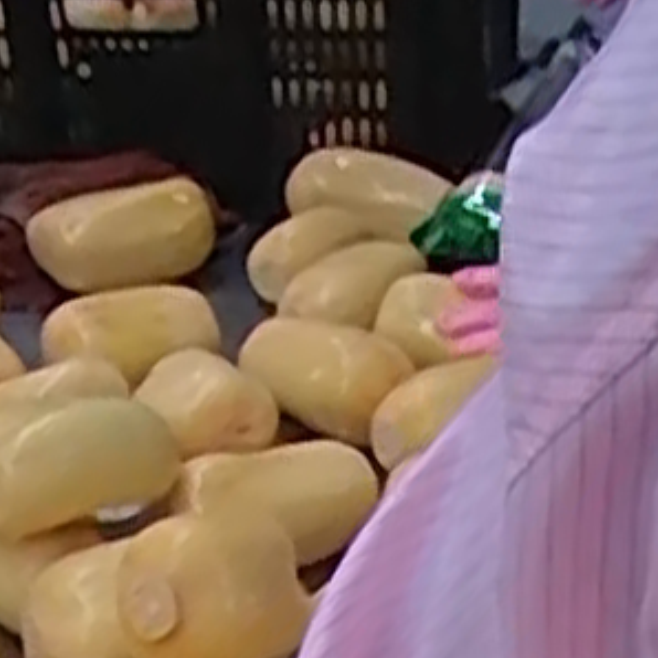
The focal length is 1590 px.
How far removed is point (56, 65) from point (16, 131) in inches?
2.55

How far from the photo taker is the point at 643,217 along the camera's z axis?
0.862 feet

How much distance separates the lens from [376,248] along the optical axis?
1174mm

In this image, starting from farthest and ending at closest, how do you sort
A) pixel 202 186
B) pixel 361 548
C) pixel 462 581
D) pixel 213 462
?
pixel 202 186 > pixel 213 462 > pixel 361 548 > pixel 462 581

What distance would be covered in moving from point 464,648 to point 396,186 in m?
0.91

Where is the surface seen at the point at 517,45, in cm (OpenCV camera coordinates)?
(17.8, -26.6, 154.8)

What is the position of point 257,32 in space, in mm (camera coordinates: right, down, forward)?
(-57, -231, 1277)

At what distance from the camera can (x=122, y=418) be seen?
2.925ft

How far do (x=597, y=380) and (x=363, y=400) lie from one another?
716 mm

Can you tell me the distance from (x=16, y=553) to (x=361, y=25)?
1.961ft

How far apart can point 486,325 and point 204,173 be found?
1.132 feet

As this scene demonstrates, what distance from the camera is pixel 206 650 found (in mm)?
716

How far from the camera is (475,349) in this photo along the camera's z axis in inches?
39.53

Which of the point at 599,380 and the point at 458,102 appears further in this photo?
the point at 458,102

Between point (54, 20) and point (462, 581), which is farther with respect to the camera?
point (54, 20)

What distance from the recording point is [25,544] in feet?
2.67

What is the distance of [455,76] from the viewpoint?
50.64 inches

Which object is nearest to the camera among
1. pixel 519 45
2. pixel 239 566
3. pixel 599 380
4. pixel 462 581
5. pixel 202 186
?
pixel 599 380

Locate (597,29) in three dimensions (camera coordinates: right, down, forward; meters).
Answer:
(0.212, -0.235, 1.302)

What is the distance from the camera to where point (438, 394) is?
3.173ft

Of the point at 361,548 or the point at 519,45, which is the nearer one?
the point at 361,548

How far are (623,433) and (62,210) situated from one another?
3.180 feet

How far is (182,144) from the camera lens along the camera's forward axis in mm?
1284
